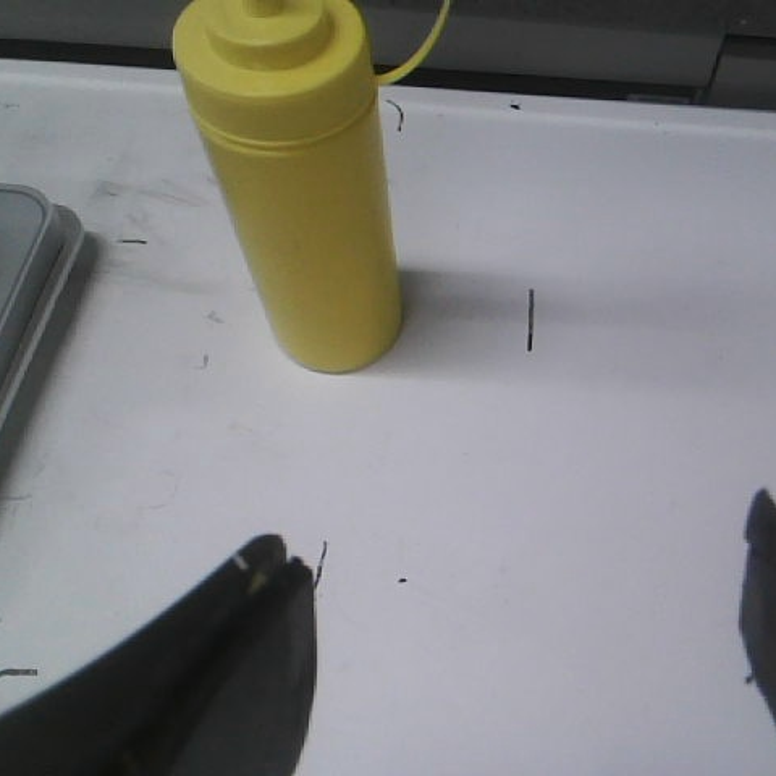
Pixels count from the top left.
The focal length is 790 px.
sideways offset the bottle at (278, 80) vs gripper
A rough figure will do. left: 7 centimeters
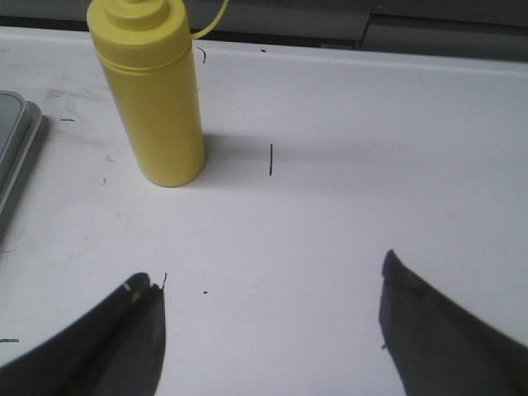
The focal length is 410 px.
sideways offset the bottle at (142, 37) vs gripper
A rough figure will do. left: 7 centimeters
